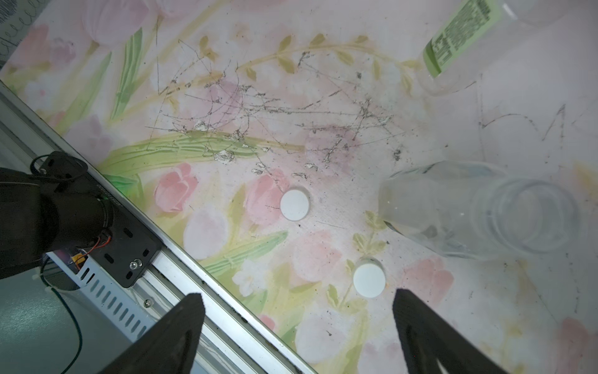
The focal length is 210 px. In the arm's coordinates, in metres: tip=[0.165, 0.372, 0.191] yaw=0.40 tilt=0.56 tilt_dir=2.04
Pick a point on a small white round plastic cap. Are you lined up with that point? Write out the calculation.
Small white round plastic cap: pixel (296, 200)
Where the gripper would land: (303, 238)
Error right in the image ≈ -0.010 m
Error up in the image ≈ 0.046 m
Image right, in the arm's axes = (cos(yaw), sin(yaw)) = (cos(0.40), sin(0.40)) = (0.921, 0.389)
Image up, in the arm's axes = (-sin(yaw), cos(yaw)) = (-0.389, 0.921)
Move = error right × image right + error up × image up = -0.010 × (0.921, 0.389) + 0.046 × (-0.389, 0.921) = (-0.027, 0.038) m
Goal = tip + move = (0.165, 0.372) + (-0.027, 0.038) = (0.138, 0.410) m
Length of the move = √((-0.027)² + 0.038²) = 0.047 m
Lined up (within 0.02 m)? 0.047 ≥ 0.02, so no
